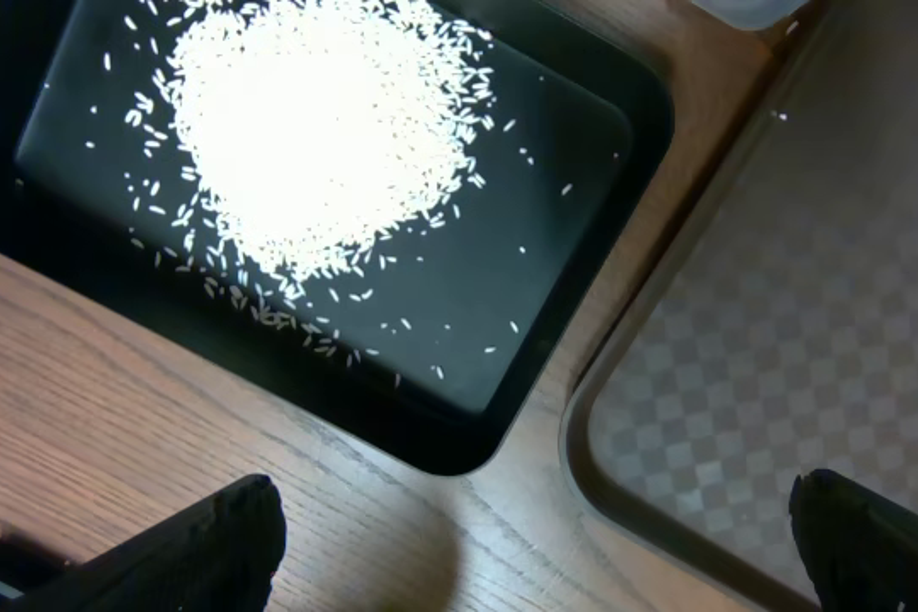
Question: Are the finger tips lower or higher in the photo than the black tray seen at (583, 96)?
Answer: lower

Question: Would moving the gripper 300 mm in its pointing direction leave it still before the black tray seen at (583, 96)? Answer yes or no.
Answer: no

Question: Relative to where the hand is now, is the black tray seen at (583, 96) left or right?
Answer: right

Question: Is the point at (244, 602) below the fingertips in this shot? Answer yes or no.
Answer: yes

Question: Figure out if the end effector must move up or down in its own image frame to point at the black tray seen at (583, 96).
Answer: up

